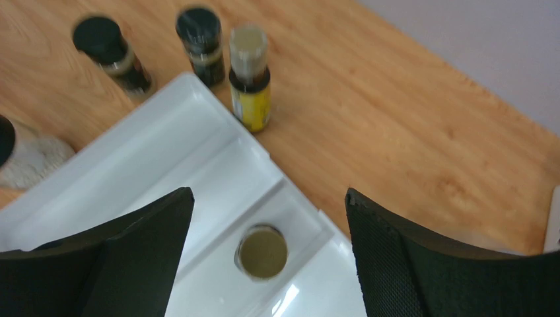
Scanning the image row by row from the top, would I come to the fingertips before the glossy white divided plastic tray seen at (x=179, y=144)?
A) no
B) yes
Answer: A
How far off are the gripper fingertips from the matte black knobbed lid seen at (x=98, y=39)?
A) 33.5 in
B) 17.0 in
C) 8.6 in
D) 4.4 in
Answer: C
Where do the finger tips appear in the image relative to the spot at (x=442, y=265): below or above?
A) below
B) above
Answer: B
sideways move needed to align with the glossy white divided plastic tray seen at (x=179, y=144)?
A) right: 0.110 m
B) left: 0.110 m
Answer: B
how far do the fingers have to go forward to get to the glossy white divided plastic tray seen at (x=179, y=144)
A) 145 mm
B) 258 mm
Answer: A
